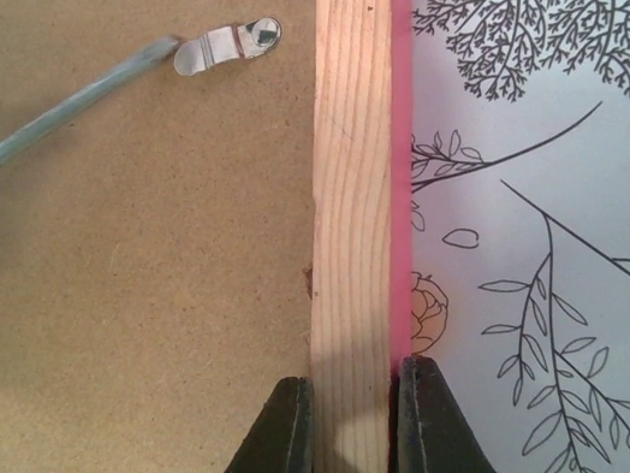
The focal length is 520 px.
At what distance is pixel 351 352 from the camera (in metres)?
0.09

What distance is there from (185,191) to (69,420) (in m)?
0.06

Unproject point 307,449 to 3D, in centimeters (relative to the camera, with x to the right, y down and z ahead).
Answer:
(-0.1, 2.9, 7.0)

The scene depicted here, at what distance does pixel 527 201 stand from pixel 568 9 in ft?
0.12

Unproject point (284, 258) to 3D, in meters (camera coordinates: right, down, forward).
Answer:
(-0.006, 0.005, 0.110)

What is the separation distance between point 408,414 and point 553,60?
7.2 centimetres

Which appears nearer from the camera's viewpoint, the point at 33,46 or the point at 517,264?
the point at 517,264

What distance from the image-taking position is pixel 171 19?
0.397 feet

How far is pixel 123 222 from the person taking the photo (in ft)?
0.40

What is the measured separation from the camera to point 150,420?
11.8 centimetres

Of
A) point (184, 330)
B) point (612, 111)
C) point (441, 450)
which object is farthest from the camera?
point (184, 330)

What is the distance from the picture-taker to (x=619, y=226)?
9.2 centimetres

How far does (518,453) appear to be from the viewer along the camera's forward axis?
9.6cm

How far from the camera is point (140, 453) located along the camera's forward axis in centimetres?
11.9

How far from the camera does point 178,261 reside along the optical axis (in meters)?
0.12

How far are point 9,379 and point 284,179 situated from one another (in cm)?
8.8

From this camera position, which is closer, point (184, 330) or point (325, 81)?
point (325, 81)

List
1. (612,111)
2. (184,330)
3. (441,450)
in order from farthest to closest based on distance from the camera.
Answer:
(184,330) > (612,111) > (441,450)

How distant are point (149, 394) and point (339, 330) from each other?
5.4 centimetres

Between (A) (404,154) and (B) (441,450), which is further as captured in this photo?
(A) (404,154)

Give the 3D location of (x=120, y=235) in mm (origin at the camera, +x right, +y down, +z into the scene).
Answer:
(-46, 0, 122)

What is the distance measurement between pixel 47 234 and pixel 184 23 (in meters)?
0.06

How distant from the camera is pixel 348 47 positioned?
94 millimetres
